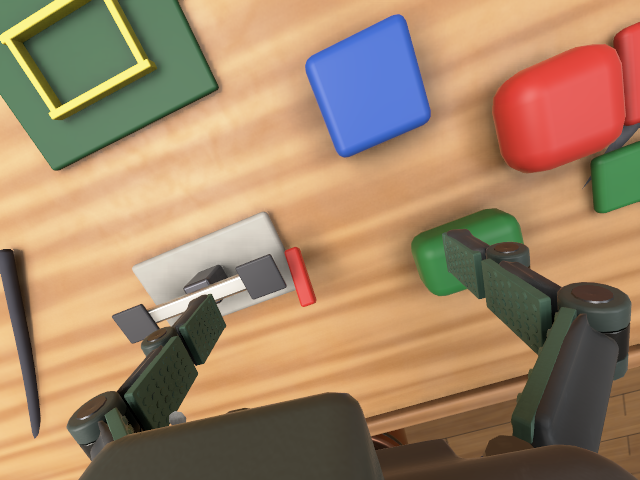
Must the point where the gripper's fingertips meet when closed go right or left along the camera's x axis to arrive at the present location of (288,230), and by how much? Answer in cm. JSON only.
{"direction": "left", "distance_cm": 3.6}

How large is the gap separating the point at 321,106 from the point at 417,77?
6.9 cm

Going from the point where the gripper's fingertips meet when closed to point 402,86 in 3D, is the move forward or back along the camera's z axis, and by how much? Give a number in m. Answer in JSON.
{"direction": "forward", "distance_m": 0.030}

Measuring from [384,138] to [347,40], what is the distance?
69 millimetres

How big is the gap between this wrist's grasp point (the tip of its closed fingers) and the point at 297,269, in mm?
93

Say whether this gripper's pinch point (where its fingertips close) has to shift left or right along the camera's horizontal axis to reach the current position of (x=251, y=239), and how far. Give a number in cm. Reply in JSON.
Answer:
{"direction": "left", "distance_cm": 7.2}

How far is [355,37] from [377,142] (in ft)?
0.229

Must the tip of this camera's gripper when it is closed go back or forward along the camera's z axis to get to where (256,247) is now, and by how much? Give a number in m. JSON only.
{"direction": "forward", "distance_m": 0.115}

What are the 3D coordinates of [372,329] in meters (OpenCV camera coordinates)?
(0.059, 0.101, 0.324)

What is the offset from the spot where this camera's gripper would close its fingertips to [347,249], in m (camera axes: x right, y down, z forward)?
(0.024, -0.015, 0.123)

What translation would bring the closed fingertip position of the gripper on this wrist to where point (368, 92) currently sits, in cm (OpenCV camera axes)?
(3.0, -12.9, 3.2)

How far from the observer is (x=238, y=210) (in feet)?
0.930

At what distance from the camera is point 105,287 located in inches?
12.51

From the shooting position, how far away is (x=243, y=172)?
0.889ft

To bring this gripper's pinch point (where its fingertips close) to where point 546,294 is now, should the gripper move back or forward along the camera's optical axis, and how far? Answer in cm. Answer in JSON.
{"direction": "back", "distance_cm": 7.3}

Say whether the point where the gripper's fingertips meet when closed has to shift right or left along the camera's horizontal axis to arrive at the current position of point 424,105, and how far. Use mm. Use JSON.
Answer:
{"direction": "right", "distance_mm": 70}

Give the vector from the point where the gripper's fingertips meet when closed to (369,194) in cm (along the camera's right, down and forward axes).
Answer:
(4.3, -6.9, 10.3)

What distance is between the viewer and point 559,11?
0.222 metres

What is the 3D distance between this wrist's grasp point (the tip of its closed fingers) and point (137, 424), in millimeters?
106

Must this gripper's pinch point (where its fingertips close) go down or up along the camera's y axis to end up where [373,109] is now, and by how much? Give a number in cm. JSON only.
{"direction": "up", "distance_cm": 11.9}
